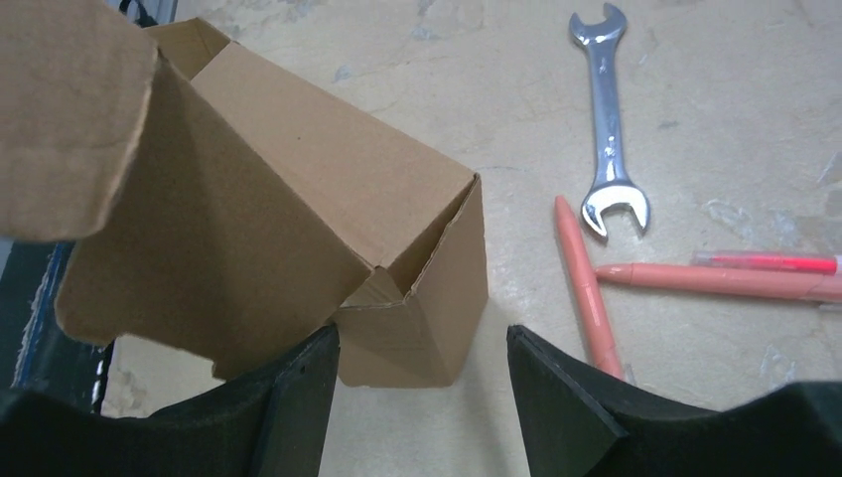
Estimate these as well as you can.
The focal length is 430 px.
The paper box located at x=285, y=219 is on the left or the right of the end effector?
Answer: Left
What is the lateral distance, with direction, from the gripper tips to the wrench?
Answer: Right: 0.100 meters
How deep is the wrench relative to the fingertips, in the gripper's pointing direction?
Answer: 0.092 meters
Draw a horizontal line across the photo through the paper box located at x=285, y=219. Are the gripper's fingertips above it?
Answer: No
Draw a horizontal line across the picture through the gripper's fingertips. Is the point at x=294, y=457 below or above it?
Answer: Below
